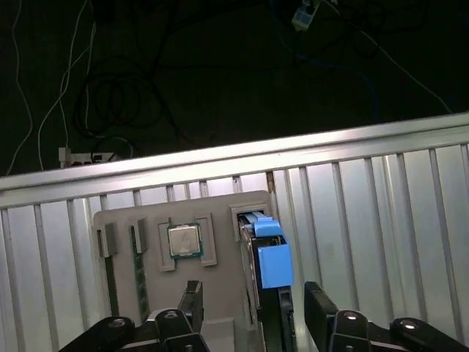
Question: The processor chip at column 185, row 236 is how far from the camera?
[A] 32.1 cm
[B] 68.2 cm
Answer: [A]

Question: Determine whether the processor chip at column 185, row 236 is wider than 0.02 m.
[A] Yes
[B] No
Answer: [A]

